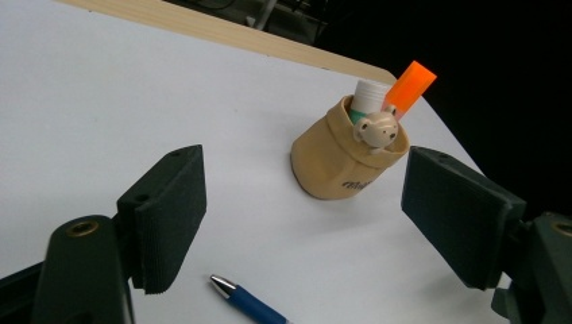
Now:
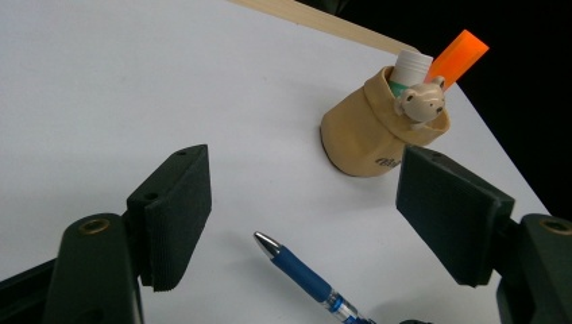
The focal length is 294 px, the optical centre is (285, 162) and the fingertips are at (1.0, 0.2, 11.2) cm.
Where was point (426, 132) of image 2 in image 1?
[386, 156]
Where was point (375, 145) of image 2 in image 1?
[340, 169]
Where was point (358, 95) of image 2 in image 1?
[321, 123]
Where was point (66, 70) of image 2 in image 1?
[38, 116]
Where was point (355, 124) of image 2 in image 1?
[320, 151]
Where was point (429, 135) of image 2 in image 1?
[389, 158]
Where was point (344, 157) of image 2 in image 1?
[313, 182]
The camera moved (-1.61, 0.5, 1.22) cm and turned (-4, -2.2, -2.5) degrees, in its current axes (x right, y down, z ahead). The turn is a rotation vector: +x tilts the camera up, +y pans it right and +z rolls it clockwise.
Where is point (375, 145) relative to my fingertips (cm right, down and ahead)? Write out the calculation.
In image 1: (340, 169)
Lens distortion: small
Without the rotation = (340, 169) rotated by (4, 2.2, 2.5) degrees = (352, 151)
Disparity in x = 352 - 375 = -23 px
Pixels from centre = 352 - 285 = 67 px
Depth = (focal length * move right - pixels from centre * move ahead) / disparity = (294 * (-1.61) - 67 * 1.22) / (-23) = (-473.34 - 81.74) / (-23) = -555.08 / (-23) = 24.1 cm
Right of the camera = (x - centre x) * depth / focal length = (375 - 285) * 24.1 / 294 = 7.4 cm
Down from the camera = (y - centre y) * depth / focal length = (145 - 162) * 24.1 / 294 = -1.4 cm
From the fingertips = (right, down, depth) - fingertips = (7.4, -1.4, 24.1) - (1.0, 0.2, 11.2) = (6.4, -1.6, 12.9) cm
Would the fingertips close on that exact spot? no
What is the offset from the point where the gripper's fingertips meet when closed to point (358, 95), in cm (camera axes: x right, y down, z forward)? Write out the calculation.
In image 1: (321, 123)
Lens distortion: small
Without the rotation = (321, 123) rotated by (4, 2.2, 2.5) degrees = (335, 104)
Disparity in x = 335 - 358 = -23 px
Pixels from centre = 335 - 285 = 50 px
Depth = (focal length * move right - pixels from centre * move ahead) / disparity = (294 * (-1.61) - 50 * 1.22) / (-23) = (-473.34 - 61) / (-23) = -534.34 / (-23) = 23.2 cm
Right of the camera = (x - centre x) * depth / focal length = (358 - 285) * 23.2 / 294 = 5.8 cm
Down from the camera = (y - centre y) * depth / focal length = (95 - 162) * 23.2 / 294 = -5.3 cm
From the fingertips = (right, down, depth) - fingertips = (5.8, -5.3, 23.2) - (1.0, 0.2, 11.2) = (4.8, -5.5, 12.0) cm
Would the fingertips close on that exact spot? no
